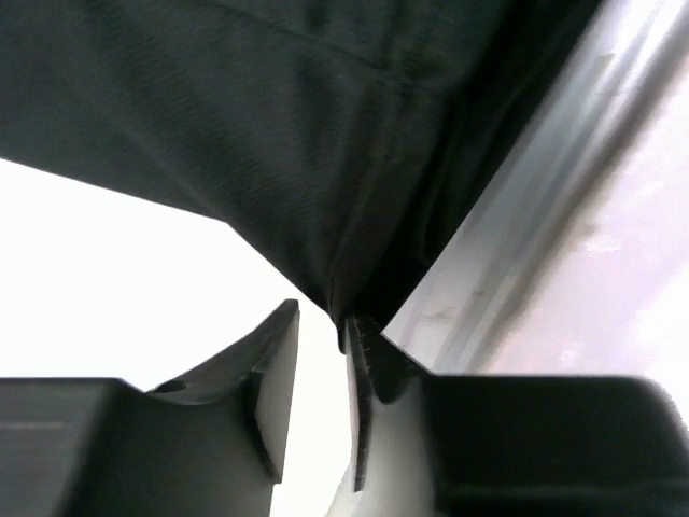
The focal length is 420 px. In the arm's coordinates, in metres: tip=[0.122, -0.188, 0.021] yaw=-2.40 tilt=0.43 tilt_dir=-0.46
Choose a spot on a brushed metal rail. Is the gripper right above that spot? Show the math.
Brushed metal rail: at (538, 215)
Going straight down, the gripper lands at: (322, 306)
Offset right in the image ≈ 0.069 m
Offset up in the image ≈ 0.035 m
Image right, in the arm's axes = (cos(yaw), sin(yaw)) = (cos(-2.40), sin(-2.40)) = (-0.737, -0.675)
Image up, in the arm's axes = (-sin(yaw), cos(yaw)) = (0.675, -0.737)
Move = offset right × image right + offset up × image up = 0.069 × (-0.737, -0.675) + 0.035 × (0.675, -0.737) = (-0.027, -0.072) m
New position = tip + move = (0.122, -0.188) + (-0.027, -0.072) = (0.095, -0.260) m
Distance to move = √((-0.027)² + (-0.072)²) = 0.077 m
Lined up (within 0.02 m)? 0.077 ≥ 0.02, so no
